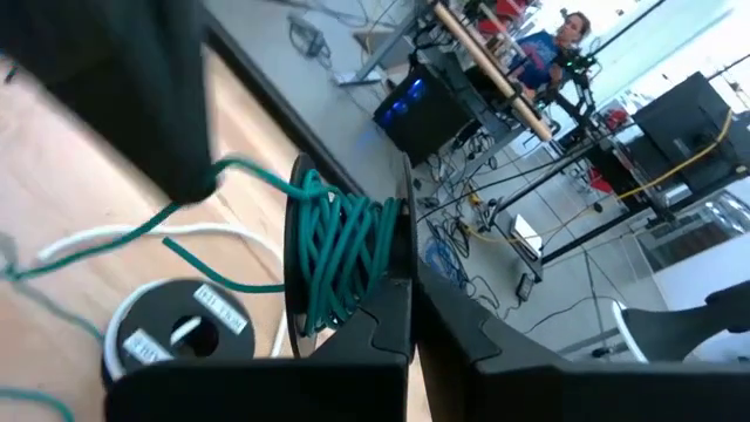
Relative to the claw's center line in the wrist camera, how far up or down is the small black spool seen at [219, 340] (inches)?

Down by 3.2 inches.

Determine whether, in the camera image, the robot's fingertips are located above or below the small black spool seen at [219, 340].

Above.

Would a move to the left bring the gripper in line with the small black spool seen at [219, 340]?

Yes.

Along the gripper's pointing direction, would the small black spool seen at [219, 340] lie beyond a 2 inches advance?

Yes.

